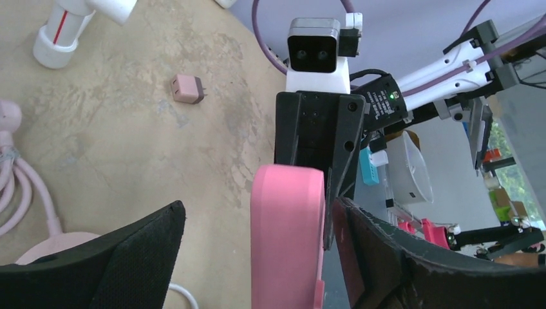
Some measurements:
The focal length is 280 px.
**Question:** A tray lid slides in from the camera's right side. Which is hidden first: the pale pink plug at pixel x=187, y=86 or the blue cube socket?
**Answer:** the blue cube socket

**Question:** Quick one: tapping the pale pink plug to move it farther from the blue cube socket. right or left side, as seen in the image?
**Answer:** right

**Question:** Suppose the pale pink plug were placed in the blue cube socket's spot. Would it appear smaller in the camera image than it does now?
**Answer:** yes

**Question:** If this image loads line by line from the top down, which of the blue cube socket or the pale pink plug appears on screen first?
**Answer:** the pale pink plug

